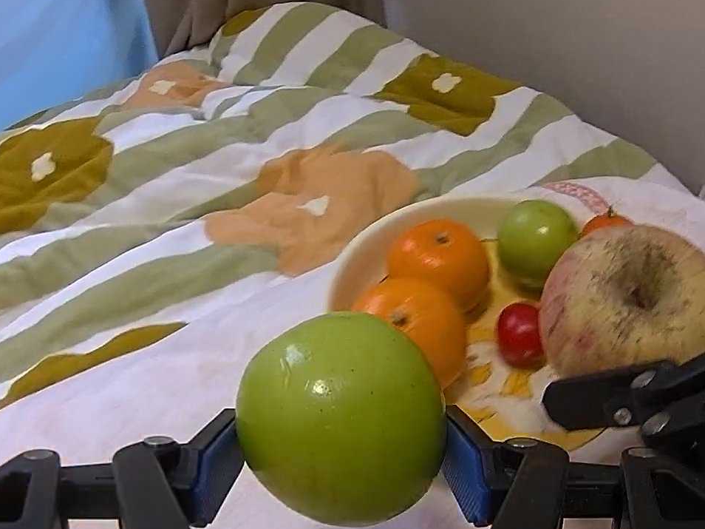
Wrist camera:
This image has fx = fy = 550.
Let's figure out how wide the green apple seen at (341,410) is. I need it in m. 0.051
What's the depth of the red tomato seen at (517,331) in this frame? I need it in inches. 11.0
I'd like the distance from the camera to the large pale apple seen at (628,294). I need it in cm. 16.2
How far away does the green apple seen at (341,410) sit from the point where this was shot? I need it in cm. 12.2
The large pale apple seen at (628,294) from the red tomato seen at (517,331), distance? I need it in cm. 11.9
